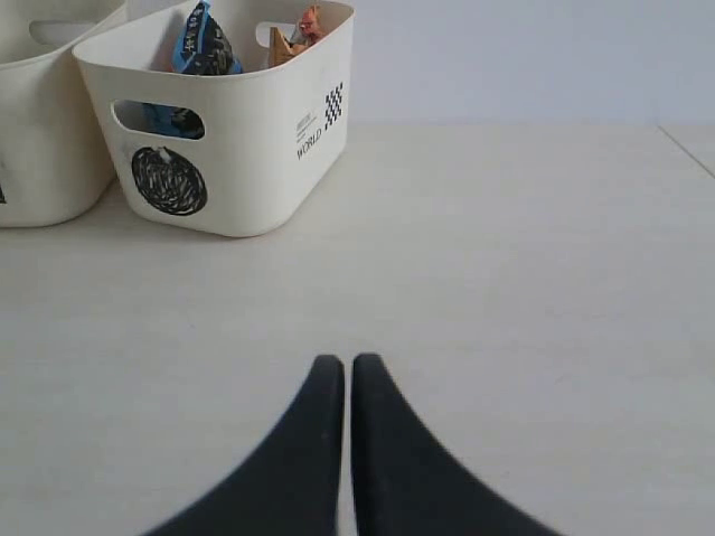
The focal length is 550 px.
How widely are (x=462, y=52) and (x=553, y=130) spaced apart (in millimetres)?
141

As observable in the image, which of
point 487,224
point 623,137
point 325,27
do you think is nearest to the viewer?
point 487,224

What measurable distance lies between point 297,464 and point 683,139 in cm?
68.3

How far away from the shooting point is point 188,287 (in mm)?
419

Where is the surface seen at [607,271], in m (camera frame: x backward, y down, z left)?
(-0.433, 0.002, -0.194)

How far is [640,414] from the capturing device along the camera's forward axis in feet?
1.073

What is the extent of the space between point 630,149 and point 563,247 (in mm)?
223

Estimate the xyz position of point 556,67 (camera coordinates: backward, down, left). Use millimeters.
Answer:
(-614, -224, -223)

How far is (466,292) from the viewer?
16.24 inches

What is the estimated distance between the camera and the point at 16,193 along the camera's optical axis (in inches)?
17.75

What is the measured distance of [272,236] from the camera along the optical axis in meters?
0.471

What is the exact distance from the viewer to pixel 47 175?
45.1 cm

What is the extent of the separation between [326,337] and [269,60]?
233 mm

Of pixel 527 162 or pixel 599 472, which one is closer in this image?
pixel 599 472

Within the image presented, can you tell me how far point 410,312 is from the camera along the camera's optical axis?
39.5cm

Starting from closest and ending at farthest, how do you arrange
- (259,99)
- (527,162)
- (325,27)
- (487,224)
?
1. (259,99)
2. (487,224)
3. (325,27)
4. (527,162)

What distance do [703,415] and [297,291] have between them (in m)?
0.269

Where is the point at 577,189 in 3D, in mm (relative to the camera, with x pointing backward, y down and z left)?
(-533, -76, -213)

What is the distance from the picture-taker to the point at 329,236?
0.471 metres

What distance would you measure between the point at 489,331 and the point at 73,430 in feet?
0.862

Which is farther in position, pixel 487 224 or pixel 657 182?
pixel 657 182

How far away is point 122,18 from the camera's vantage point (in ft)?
1.719

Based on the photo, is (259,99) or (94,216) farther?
(94,216)
